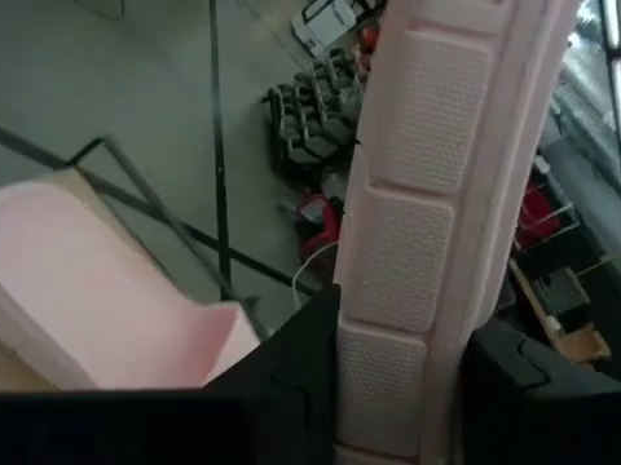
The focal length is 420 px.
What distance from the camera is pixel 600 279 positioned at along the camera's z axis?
3.60 meters

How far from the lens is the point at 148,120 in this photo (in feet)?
6.84

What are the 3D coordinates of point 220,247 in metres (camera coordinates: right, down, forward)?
(-0.421, 0.071, 2.029)

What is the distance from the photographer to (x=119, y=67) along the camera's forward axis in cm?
212.2

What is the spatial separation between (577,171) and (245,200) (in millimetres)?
3486

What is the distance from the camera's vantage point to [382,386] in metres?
0.08

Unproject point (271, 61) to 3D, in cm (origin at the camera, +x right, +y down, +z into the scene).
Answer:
(-36.5, -161.8, 400.4)

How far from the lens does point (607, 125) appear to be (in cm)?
364.3

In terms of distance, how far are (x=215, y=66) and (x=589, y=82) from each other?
3304mm

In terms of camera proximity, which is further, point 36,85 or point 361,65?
point 361,65

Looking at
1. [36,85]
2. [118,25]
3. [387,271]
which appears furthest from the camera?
[118,25]

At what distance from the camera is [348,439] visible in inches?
3.26

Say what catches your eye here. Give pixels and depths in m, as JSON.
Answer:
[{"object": "ribbed side wall", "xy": [421, 260], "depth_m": 0.074}]

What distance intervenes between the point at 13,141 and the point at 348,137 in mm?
1846

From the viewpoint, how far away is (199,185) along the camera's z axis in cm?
215.5

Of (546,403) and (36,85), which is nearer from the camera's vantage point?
(546,403)

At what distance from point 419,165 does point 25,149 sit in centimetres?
172.3

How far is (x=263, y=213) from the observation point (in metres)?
2.50
